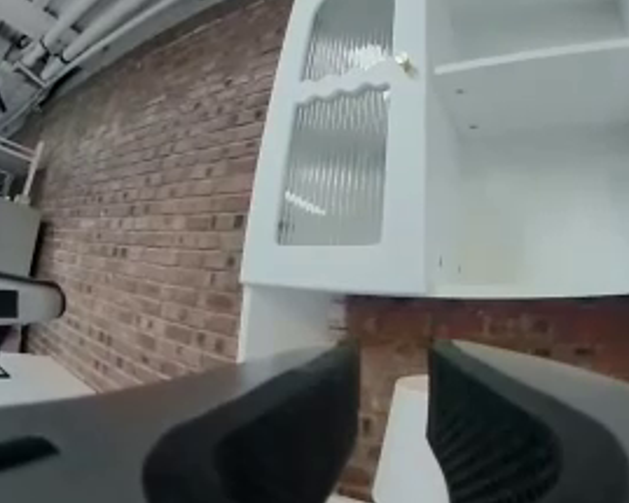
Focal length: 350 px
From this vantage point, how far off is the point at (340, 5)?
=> about 57.4 cm
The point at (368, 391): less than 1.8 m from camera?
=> yes
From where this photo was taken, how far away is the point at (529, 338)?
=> about 60.7 cm
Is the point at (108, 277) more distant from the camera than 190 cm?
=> no
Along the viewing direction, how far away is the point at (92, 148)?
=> about 194.3 cm
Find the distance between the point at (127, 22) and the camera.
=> about 172.7 cm
